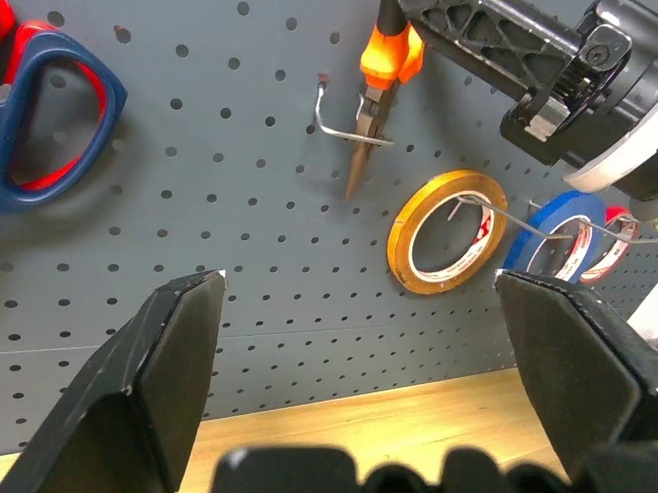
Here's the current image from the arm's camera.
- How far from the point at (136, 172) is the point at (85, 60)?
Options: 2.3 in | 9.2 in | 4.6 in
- 2.3 in
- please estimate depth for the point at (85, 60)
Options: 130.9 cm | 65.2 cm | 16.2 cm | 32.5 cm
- 16.2 cm
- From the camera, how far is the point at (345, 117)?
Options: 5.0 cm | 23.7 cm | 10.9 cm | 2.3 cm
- 23.7 cm
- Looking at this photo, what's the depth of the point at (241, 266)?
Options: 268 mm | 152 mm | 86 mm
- 268 mm
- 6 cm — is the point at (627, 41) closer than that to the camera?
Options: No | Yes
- No
